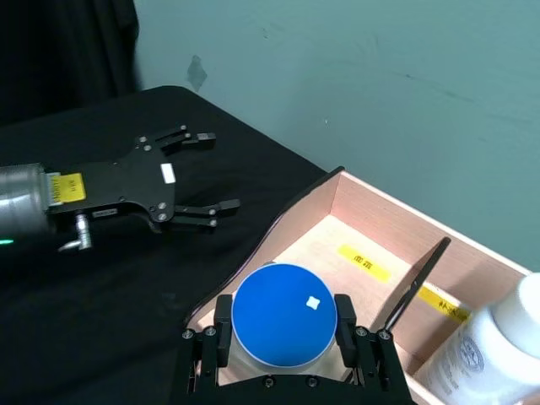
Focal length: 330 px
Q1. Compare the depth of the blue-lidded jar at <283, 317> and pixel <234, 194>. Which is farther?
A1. Pixel <234, 194>

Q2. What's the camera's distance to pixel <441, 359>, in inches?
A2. Approximately 8.2 in

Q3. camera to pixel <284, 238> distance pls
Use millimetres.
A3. Approximately 291 mm

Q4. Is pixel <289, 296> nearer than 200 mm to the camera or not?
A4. Yes

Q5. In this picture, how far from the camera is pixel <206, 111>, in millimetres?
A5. Approximately 674 mm

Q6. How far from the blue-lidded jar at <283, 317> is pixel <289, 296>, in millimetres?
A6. Approximately 10 mm

